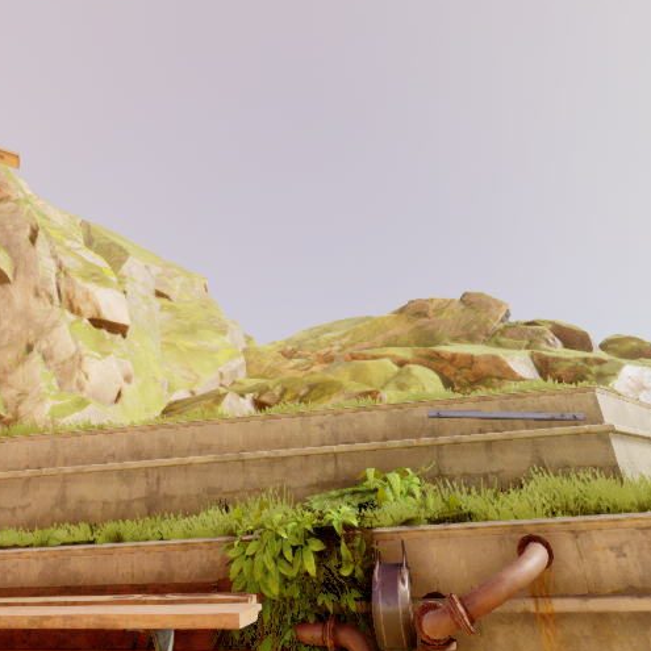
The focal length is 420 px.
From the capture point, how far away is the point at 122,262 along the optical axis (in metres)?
17.4

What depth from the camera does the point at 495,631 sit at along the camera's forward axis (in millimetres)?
3192

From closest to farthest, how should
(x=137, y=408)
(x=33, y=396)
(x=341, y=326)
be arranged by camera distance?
(x=33, y=396) → (x=137, y=408) → (x=341, y=326)

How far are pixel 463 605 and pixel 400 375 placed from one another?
1075cm

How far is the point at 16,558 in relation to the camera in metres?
4.62

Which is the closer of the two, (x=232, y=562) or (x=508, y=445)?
(x=232, y=562)

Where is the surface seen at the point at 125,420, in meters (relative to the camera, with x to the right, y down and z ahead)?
(-5.24, 2.51, 10.91)

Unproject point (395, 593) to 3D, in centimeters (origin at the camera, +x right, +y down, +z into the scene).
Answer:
(54, 210, 320)

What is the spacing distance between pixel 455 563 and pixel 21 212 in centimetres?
1471

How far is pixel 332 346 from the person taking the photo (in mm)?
18555

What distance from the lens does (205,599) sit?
3488mm

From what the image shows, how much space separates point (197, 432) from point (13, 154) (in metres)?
6.28

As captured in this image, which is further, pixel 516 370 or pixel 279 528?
pixel 516 370

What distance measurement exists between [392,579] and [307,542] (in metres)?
0.82

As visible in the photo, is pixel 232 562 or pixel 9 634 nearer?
pixel 232 562

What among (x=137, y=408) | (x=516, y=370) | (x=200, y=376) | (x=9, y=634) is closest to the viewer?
(x=9, y=634)

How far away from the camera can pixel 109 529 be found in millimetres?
5267

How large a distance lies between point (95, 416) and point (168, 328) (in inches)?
313

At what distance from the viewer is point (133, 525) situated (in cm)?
515

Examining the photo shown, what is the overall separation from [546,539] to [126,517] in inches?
201

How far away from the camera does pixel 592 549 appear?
10.6ft

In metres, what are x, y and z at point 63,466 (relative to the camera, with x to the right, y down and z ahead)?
(-3.80, 2.06, 6.02)

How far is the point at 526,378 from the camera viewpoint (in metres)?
12.8
